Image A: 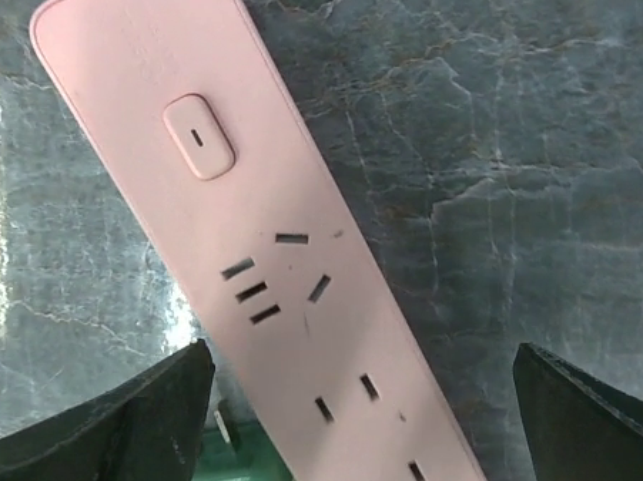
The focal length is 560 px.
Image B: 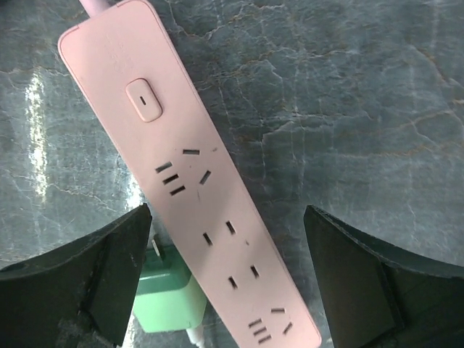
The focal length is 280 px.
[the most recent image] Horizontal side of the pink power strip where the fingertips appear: right
